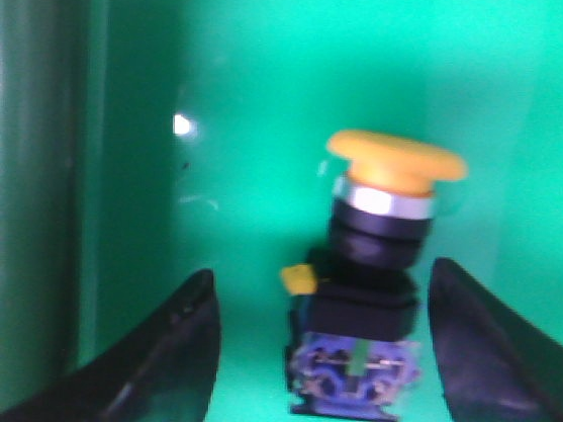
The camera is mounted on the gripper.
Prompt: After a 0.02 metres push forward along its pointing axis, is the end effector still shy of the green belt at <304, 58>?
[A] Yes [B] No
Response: [A] Yes

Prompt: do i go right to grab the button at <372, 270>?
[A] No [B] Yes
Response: [B] Yes

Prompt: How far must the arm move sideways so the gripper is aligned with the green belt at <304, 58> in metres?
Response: 0.006 metres to the left

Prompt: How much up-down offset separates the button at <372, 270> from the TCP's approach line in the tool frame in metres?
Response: 0.006 metres up

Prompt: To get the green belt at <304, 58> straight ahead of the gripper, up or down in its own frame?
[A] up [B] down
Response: [A] up

